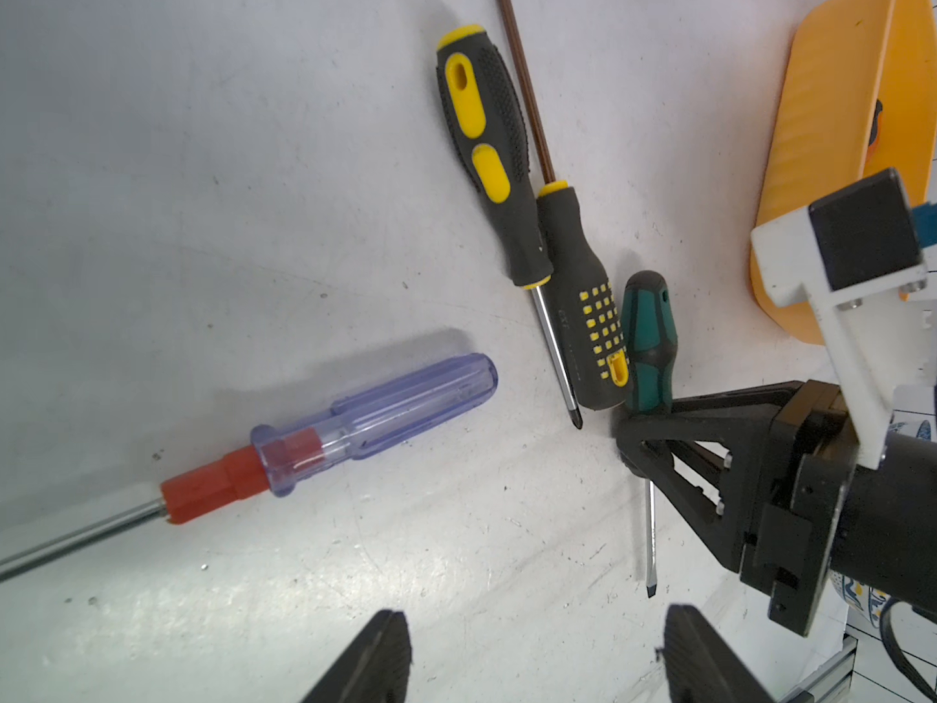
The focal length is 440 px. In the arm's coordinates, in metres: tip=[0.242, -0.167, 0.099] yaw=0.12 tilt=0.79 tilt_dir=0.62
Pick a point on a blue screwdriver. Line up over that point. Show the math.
Blue screwdriver: pixel (380, 411)
Where the gripper would land: (369, 503)
Offset right in the picture: about -0.001 m
Offset up in the picture: about 0.033 m
Picture right, in the arm's axes = (cos(yaw), sin(yaw)) = (cos(0.12), sin(0.12)) = (0.993, 0.120)
Picture up, in the arm's axes = (-sin(yaw), cos(yaw)) = (-0.120, 0.993)
Move = offset right * picture right + offset up * picture up = -0.001 * (0.993, 0.120) + 0.033 * (-0.120, 0.993) = (-0.005, 0.033) m
Target = tip + move = (0.242, -0.167) + (-0.005, 0.033) = (0.237, -0.134) m
Length of the move = sqrt((-0.005)^2 + 0.033^2) = 0.033 m
Lined up before the move (within 0.02 m)? 0.033 >= 0.02, so no
